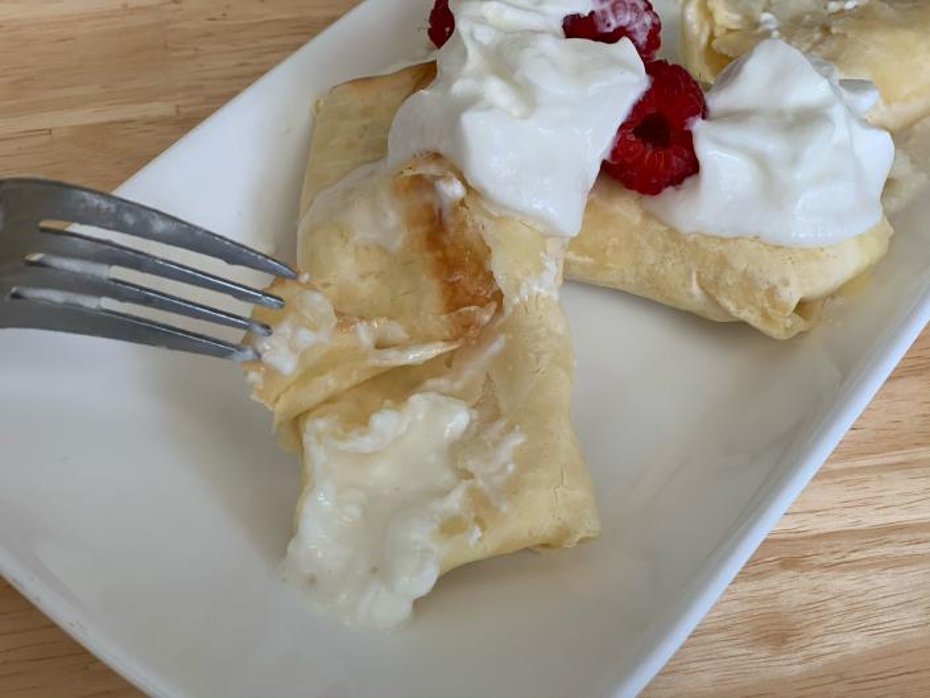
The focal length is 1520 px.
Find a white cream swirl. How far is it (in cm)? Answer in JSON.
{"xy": [782, 156], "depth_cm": 28.1}
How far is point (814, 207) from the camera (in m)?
0.28
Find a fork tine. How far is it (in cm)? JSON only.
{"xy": [119, 292], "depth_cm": 25.4}
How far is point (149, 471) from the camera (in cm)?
26.4
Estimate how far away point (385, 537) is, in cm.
25.3
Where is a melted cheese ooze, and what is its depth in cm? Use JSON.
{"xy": [391, 503], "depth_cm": 25.6}
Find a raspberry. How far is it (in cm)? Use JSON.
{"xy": [658, 132], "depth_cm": 28.6}
